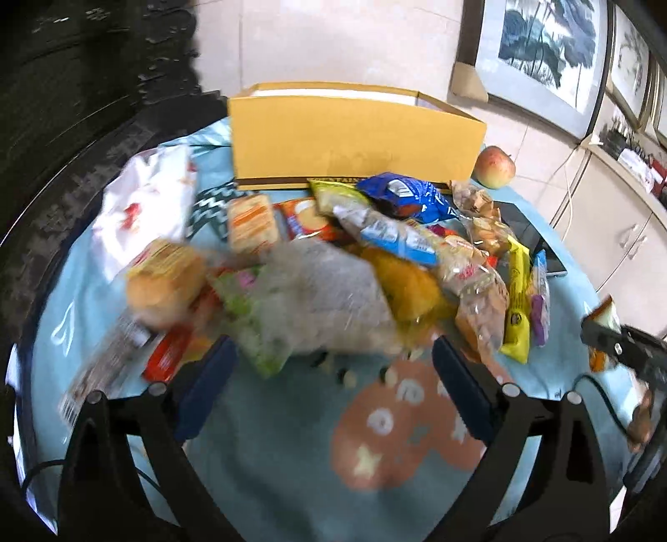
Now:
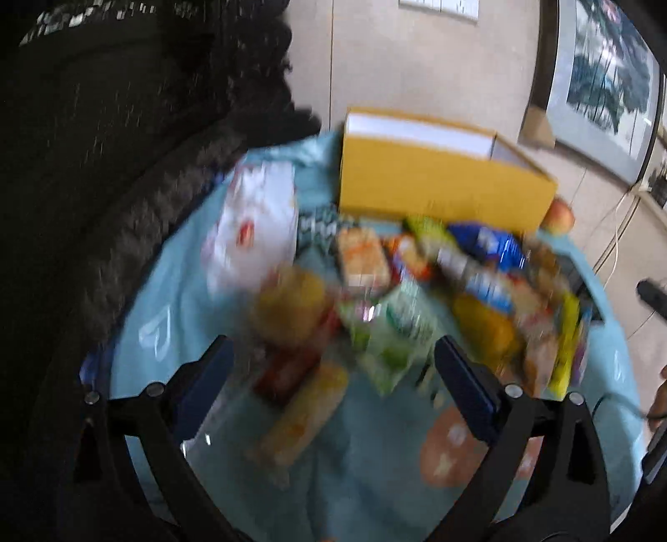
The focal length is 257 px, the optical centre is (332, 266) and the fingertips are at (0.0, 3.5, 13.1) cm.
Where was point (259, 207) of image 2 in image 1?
[148, 189]
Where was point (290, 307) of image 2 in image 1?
[151, 278]
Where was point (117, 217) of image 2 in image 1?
[28, 220]
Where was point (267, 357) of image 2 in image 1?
[152, 341]
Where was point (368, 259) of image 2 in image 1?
[258, 224]
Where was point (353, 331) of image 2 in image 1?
[230, 303]
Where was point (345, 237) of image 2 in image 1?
[236, 206]
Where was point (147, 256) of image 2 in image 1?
[54, 253]
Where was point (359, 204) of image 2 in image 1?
[258, 175]
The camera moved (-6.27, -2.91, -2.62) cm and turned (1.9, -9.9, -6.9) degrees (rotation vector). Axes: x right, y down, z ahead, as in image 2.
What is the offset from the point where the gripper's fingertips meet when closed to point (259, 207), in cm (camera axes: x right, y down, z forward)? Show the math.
Same point in image 1: (148, 189)
Lens distortion: too large to triangulate
Depth by eye ~ 27.4 cm
Right of the camera ~ -8.2 cm
Down from the camera ~ -6.6 cm
From the fingertips = (right, down, depth) - fingertips = (-8.2, -6.6, 27.4) - (0.0, 3.5, 13.1) = (-8.2, -10.1, 14.3) cm
Is that point where the fingertips would close? no
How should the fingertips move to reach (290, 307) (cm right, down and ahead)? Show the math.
Same point in image 1: (151, 278)
Lens distortion: too large to triangulate
Depth by eye ~ 18.1 cm
Right of the camera = (x - centre x) * depth / focal length = (290 - 332) * 18.1 / 257 = -3.0 cm
Down from the camera = (y - centre y) * depth / focal length = (307 - 266) * 18.1 / 257 = 2.9 cm
From the fingertips = (right, down, depth) - fingertips = (-3.0, 2.9, 18.1) - (0.0, 3.5, 13.1) = (-3.0, -0.6, 5.0) cm
Is that point where the fingertips would close? no
